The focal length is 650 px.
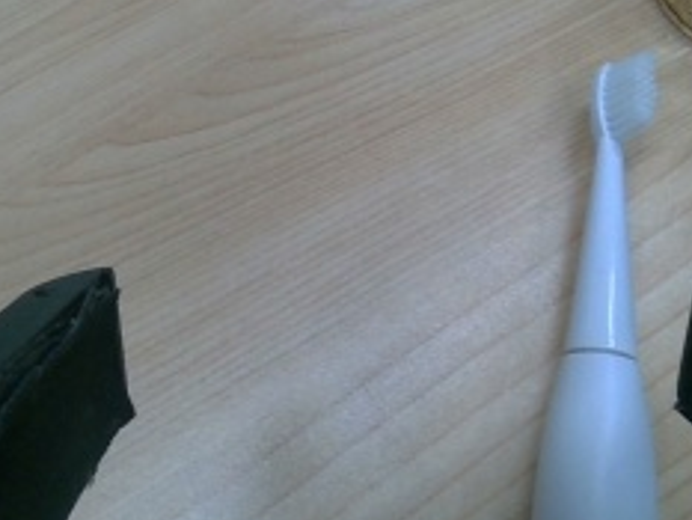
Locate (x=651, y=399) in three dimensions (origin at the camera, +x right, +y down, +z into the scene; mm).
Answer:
(73, 33, 155)

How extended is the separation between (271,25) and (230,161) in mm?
50

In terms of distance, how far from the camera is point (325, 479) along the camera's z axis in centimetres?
15.4

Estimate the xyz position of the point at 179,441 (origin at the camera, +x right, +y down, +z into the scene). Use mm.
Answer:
(-42, 45, 160)

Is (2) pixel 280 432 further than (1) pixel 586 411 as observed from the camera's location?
Yes

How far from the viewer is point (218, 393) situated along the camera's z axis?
164 millimetres

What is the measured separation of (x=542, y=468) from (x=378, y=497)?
0.04m

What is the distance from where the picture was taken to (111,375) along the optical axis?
89mm

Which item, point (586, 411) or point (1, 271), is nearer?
point (586, 411)

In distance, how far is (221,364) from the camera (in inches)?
6.55

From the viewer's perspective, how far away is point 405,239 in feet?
0.57

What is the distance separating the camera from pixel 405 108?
0.623 ft

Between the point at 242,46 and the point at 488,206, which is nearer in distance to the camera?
the point at 488,206

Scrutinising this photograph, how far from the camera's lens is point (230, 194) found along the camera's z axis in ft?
0.60

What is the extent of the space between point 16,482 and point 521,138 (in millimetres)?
155

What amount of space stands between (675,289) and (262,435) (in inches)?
4.34

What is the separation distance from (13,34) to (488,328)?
0.591ft

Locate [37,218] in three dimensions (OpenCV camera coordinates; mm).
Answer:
(-90, -12, 186)

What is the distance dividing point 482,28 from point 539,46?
0.02m

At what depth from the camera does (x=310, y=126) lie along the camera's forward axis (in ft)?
0.62

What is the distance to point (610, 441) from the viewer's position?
13.4 cm

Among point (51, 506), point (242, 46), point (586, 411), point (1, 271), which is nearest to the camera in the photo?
point (51, 506)

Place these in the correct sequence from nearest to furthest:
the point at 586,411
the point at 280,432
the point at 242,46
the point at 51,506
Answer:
the point at 51,506 < the point at 586,411 < the point at 280,432 < the point at 242,46
